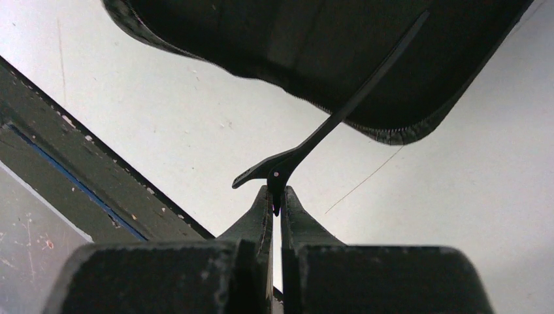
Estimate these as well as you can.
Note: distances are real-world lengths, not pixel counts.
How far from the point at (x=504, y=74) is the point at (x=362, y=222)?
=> Looks like 11.8 centimeters.
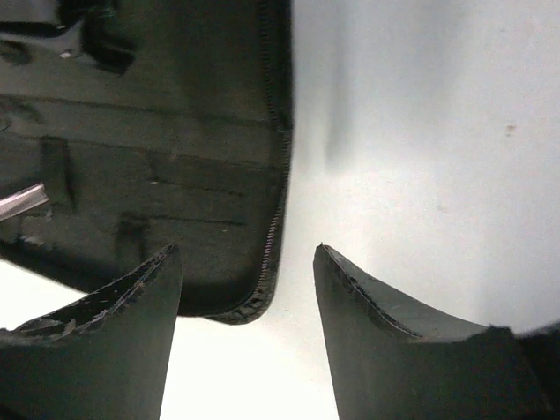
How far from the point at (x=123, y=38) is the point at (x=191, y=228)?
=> Looks like 9.4 centimeters.
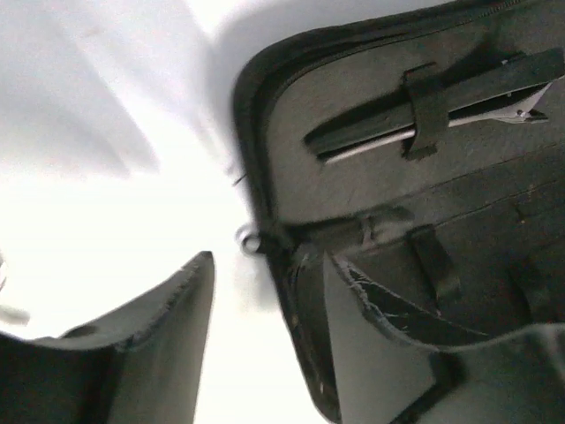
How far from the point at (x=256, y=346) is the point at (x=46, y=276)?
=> Looks like 11.3 centimeters.
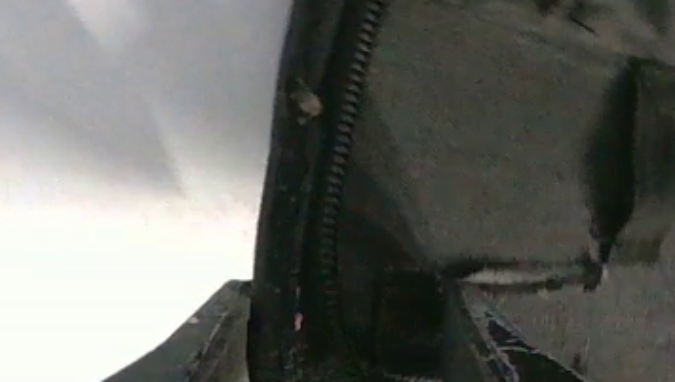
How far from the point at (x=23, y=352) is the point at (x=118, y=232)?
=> Looks like 3.3 centimeters.
